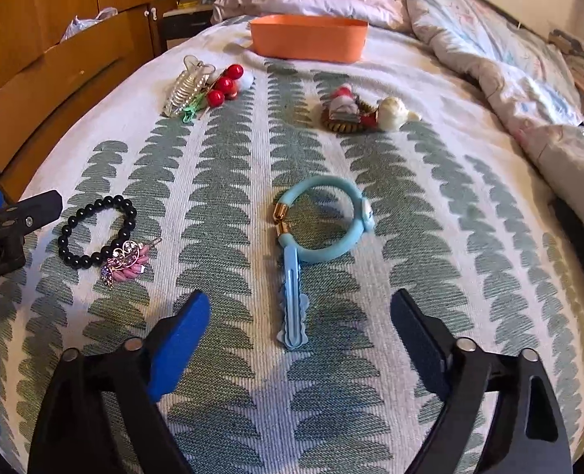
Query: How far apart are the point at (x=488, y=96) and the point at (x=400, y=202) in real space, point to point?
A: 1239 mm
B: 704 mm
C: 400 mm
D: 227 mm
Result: C
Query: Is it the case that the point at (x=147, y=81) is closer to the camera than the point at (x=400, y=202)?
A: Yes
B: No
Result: B
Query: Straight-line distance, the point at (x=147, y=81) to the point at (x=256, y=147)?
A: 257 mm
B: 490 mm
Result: A
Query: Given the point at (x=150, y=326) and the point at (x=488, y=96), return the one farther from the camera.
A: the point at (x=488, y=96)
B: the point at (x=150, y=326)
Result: A
